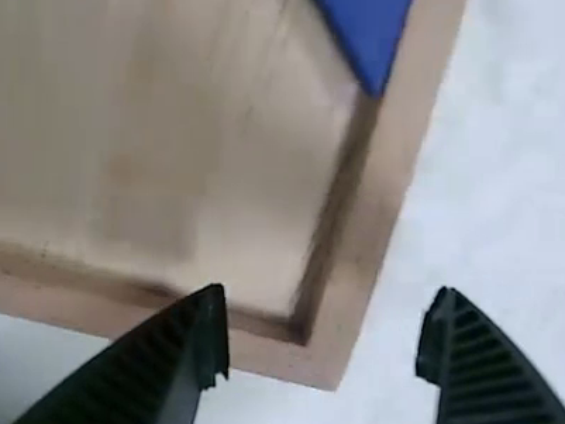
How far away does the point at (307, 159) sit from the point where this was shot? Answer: 13.5 centimeters
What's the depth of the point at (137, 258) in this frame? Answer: 14.0 centimeters
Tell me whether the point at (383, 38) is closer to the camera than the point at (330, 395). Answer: yes
